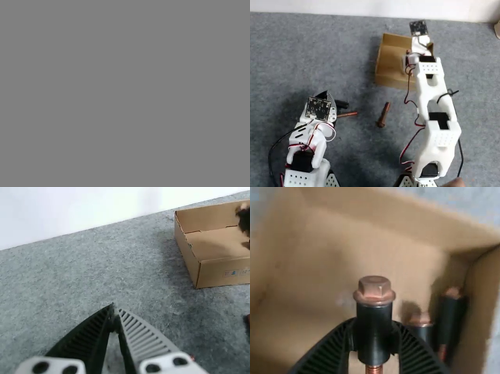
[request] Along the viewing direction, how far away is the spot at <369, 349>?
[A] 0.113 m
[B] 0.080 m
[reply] A
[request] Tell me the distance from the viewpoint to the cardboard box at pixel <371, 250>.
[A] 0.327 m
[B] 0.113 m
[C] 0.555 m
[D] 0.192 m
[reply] D
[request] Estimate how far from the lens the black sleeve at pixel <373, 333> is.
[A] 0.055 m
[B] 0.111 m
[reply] B
